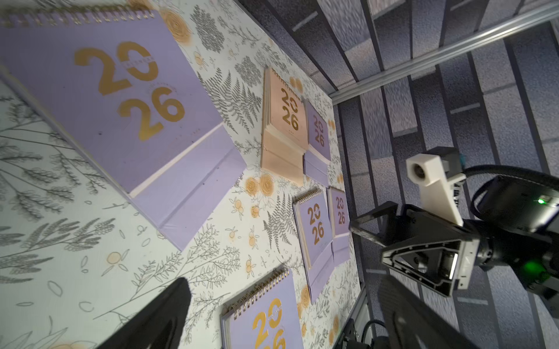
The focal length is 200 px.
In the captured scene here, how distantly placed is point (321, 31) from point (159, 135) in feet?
1.706

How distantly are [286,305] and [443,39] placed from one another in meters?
0.854

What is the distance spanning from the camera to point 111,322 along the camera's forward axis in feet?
0.536

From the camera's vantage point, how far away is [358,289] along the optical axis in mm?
719

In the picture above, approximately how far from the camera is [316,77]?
0.729m

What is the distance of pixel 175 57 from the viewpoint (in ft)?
0.782

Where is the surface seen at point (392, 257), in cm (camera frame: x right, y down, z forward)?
(14.1, 10.1, 25.2)

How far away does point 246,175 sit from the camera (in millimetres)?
328

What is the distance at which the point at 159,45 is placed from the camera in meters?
0.223

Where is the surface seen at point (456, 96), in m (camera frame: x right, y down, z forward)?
(0.579, -0.240, 0.653)

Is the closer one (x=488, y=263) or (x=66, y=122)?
(x=66, y=122)

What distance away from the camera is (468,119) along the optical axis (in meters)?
0.632

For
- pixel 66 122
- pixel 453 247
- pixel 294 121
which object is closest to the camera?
pixel 66 122

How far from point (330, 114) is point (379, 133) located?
0.673ft

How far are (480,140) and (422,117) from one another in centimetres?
17.7

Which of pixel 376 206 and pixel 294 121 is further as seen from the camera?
pixel 376 206

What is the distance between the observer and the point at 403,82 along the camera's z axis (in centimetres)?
74.2

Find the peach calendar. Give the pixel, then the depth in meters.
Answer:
[285, 121], 0.430 meters
